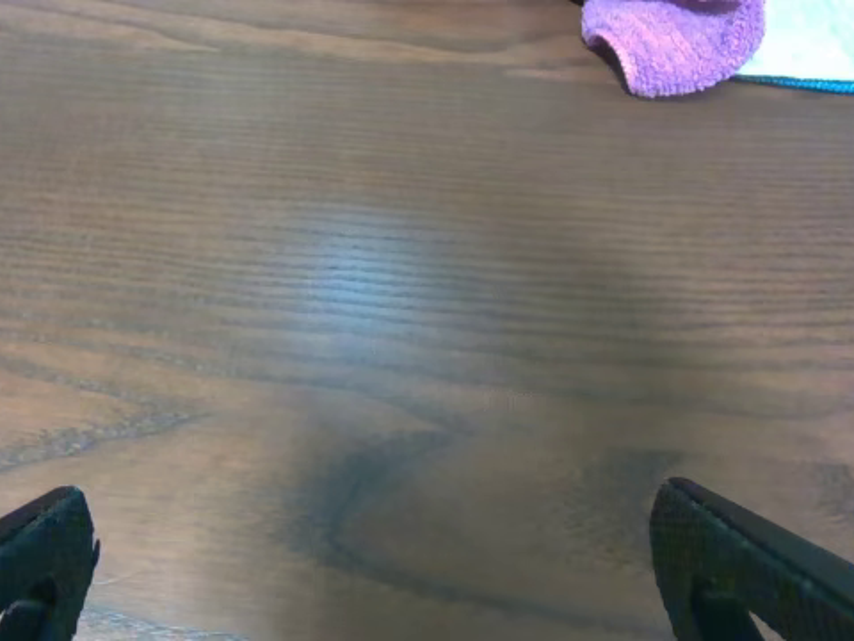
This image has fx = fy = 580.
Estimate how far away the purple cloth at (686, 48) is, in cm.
26.8
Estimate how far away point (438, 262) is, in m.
0.224
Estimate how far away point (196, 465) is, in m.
0.184
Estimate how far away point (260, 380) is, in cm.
19.8
